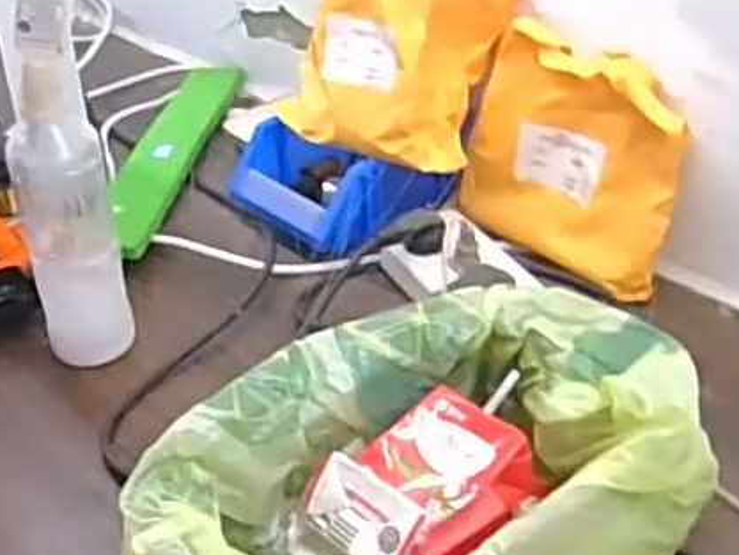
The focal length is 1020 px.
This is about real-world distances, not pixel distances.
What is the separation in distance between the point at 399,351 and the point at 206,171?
1.378ft

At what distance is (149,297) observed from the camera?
784 mm

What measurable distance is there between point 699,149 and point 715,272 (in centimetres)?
9.2

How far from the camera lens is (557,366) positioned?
1.827 feet

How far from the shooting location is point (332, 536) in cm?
51.4

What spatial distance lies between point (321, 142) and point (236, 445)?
377 mm

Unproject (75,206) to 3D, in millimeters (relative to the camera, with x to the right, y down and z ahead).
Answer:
(-194, -47, 656)

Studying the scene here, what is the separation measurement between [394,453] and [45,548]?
213 mm

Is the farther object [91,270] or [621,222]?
[621,222]

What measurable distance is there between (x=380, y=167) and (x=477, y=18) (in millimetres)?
135

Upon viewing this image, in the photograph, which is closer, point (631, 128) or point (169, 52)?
point (631, 128)

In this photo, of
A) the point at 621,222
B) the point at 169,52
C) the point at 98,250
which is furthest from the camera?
the point at 169,52

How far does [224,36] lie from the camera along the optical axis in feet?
3.480

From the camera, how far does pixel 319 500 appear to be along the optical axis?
52.2 cm

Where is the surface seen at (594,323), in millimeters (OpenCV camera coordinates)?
(122, 25, 580)

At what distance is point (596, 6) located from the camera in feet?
2.432

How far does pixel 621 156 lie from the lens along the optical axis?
0.745 metres

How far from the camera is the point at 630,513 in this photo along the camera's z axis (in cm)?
50.6

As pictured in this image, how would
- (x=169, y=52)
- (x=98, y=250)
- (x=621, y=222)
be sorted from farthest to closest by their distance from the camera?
(x=169, y=52) → (x=621, y=222) → (x=98, y=250)

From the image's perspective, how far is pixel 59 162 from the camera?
0.647m

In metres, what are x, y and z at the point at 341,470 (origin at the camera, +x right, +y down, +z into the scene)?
(-0.015, 0.098, 0.526)

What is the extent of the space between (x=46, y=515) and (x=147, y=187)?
32.4 centimetres

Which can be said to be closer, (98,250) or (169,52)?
(98,250)
